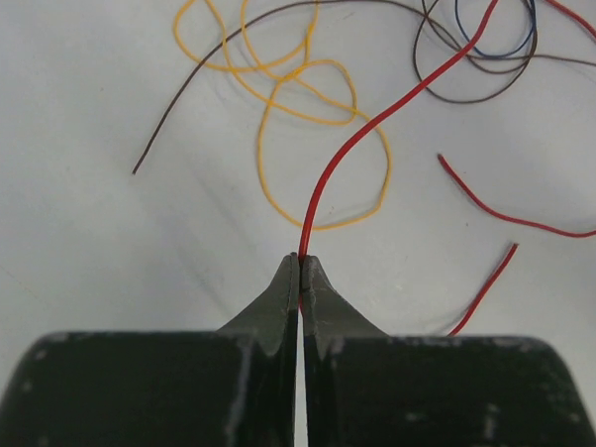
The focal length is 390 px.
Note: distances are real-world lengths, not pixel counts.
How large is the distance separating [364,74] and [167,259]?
0.186 m

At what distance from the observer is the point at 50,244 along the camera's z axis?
0.232m

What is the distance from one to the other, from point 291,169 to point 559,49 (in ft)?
0.808

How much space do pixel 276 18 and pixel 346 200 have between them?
137mm

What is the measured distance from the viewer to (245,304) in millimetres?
246

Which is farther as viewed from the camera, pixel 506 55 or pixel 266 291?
pixel 506 55

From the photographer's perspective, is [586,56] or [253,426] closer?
[253,426]

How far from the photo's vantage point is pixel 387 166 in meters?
0.272

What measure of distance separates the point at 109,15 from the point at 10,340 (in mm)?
209

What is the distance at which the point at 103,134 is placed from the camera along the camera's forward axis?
0.798 ft

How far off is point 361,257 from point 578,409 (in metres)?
0.232

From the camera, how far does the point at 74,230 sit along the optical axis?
0.770 feet

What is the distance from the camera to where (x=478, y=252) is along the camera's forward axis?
0.276 m

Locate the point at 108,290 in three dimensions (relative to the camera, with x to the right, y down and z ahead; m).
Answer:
(-0.114, 0.041, 0.234)

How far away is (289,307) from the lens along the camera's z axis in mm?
96

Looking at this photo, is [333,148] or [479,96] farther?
[479,96]

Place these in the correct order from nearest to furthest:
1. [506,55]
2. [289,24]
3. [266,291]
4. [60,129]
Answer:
[266,291] → [60,129] → [289,24] → [506,55]

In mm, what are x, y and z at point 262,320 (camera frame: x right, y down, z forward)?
(-8, 22, 87)

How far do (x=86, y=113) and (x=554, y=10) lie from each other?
0.366 metres

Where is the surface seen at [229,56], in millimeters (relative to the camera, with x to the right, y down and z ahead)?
(-47, -113, 261)

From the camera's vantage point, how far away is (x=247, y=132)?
258 mm

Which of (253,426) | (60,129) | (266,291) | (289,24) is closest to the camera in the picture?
(253,426)

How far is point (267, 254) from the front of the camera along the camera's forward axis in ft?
0.826
